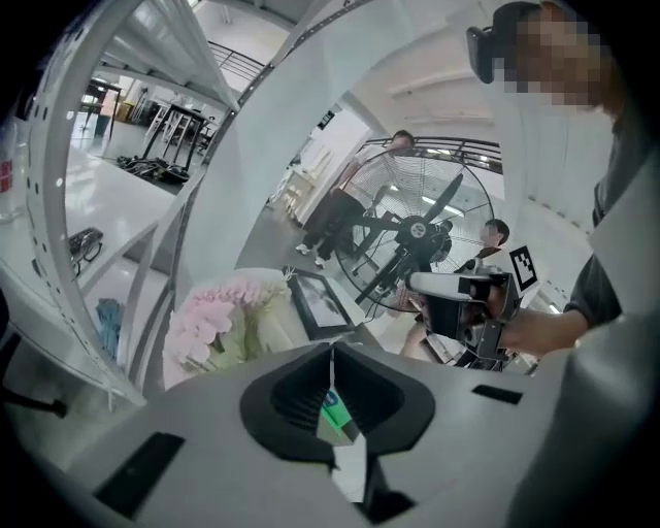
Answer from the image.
Tell me the distance between the camera and pixel (252, 158). (Unit: inches)
15.1 inches
Tell me the distance between the camera and pixel (316, 207). (Unit: inches)
96.8 inches
Tell me the distance between the camera and pixel (318, 173). (Unit: inches)
101.2 inches
Tell me the distance between the camera and pixel (207, 322). (Unit: inches)
4.3 inches
Tell me the distance between the camera and pixel (288, 152). (Unit: inches)
16.2 inches
Tell me the distance between the camera and pixel (186, 306). (Unit: inches)
4.6 inches
